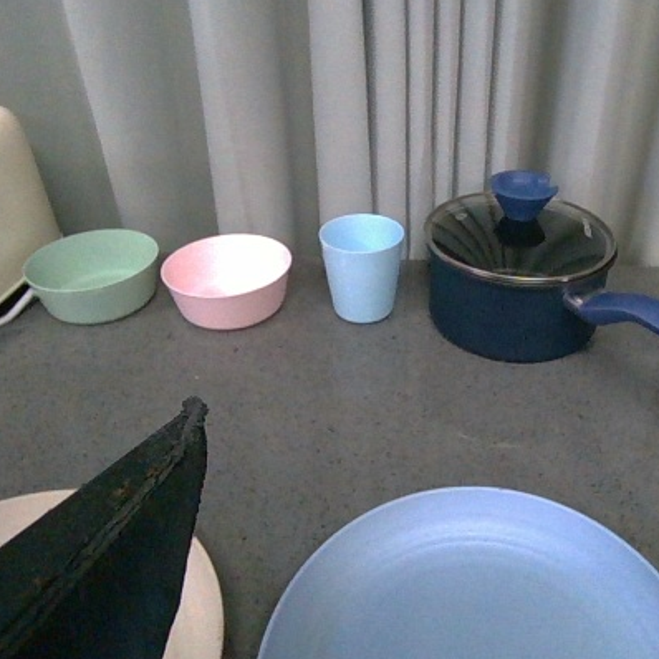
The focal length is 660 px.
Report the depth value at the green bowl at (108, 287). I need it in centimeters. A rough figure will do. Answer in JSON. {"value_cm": 58}
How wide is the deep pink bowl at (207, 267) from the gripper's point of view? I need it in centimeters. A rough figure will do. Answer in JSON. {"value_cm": 11}
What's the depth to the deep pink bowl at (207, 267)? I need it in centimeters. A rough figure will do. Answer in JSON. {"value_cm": 65}
